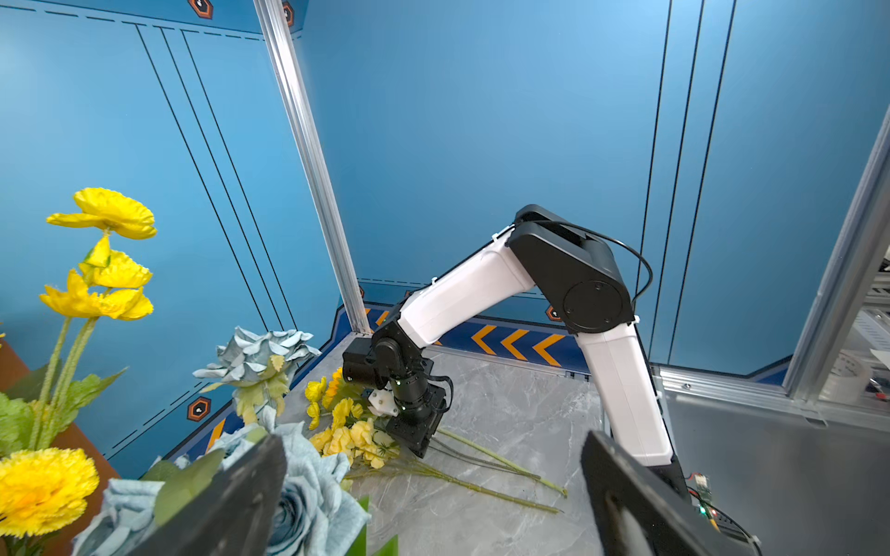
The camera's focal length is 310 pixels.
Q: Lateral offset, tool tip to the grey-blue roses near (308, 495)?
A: Left 7.2 cm
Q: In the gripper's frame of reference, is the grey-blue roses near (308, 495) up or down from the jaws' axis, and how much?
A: Down 9.8 cm
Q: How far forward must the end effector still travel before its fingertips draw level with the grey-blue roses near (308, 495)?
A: Approx. 4.2 cm
